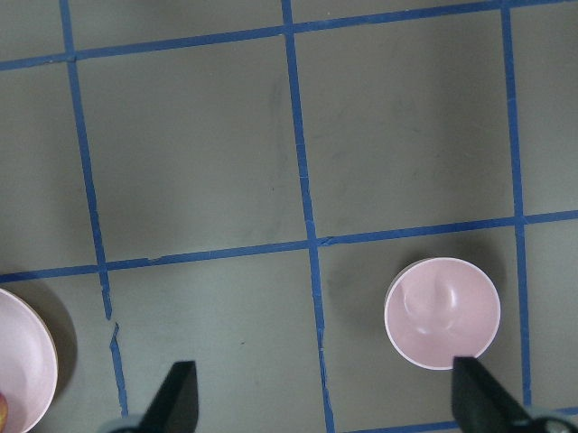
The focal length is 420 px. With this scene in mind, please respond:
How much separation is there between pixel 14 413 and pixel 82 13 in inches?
18.40

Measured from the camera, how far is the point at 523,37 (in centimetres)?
44.9

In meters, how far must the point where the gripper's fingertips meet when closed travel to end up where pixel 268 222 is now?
0.321

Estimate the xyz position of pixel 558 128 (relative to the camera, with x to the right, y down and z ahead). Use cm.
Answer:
(29.6, -9.9, 46.0)

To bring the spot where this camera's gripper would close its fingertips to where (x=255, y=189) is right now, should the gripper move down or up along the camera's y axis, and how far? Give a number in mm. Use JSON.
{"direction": "up", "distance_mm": 89}

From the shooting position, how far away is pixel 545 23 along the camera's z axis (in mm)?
447

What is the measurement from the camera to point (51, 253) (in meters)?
0.481

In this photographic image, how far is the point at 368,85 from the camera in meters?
0.457

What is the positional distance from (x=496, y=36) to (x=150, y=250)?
448mm

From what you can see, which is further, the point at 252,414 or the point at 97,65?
the point at 252,414

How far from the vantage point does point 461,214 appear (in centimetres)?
47.3

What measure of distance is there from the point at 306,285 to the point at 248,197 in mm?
121

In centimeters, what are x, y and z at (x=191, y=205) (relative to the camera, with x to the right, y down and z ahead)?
(-11.1, -1.4, 47.4)

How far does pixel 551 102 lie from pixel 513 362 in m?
0.300

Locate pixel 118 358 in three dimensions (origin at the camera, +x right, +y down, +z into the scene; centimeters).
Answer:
(-20.3, 16.6, 49.5)

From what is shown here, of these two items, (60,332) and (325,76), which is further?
(60,332)

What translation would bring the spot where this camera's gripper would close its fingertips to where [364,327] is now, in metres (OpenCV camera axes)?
(0.074, 0.071, 0.329)

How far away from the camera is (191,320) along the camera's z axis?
1.604ft

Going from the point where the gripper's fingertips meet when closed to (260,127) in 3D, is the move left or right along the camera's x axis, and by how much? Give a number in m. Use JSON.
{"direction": "left", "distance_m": 0.045}

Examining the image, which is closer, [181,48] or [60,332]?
[181,48]

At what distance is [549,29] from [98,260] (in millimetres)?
560

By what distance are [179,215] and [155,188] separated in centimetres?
4.0

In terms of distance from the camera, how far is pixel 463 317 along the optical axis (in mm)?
466

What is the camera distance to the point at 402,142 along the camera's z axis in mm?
463

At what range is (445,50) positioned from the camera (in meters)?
0.452
